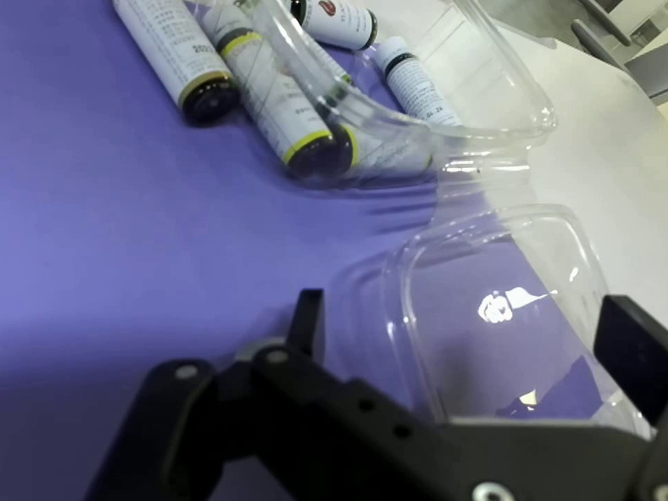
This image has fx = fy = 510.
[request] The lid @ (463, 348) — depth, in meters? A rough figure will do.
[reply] ~0.22m
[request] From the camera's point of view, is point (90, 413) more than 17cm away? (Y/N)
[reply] N
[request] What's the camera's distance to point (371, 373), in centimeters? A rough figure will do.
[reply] ~18cm
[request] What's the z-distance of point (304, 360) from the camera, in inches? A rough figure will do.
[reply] ~4in
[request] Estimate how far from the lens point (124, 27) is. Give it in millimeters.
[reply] ~212mm
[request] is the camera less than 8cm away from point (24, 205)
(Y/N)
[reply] N
